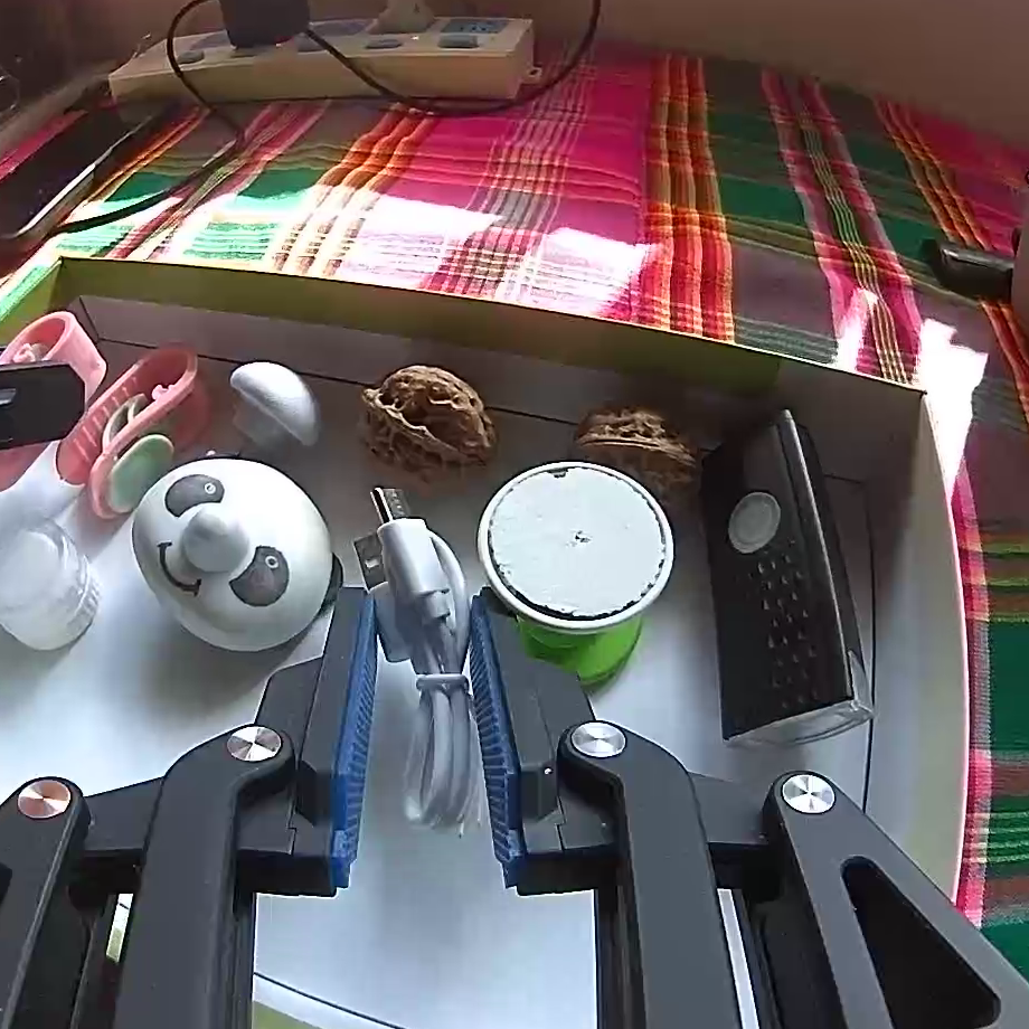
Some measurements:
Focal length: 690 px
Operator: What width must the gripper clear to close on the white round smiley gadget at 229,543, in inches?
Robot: Somewhere near 1.7 inches.
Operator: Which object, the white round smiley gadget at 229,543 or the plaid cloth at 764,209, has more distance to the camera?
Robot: The plaid cloth is the more distant one.
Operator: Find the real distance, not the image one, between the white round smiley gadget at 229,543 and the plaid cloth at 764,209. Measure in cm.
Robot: They're about 23.3 centimeters apart.
